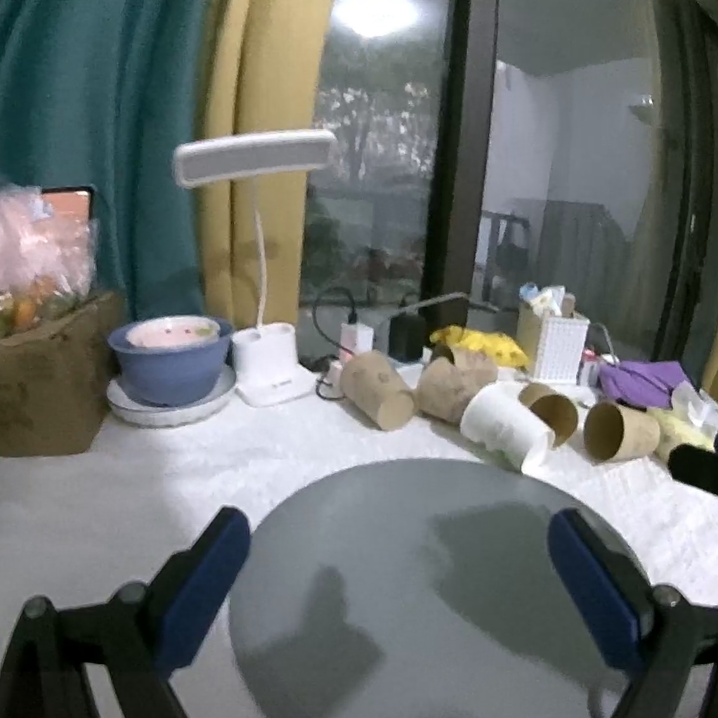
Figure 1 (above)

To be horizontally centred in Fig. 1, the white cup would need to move left.
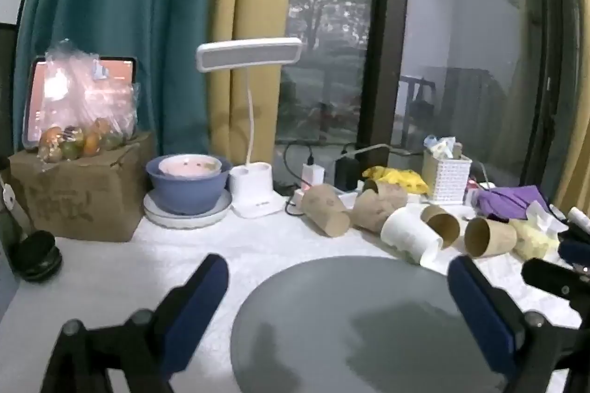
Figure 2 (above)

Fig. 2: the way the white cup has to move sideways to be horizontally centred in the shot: left.
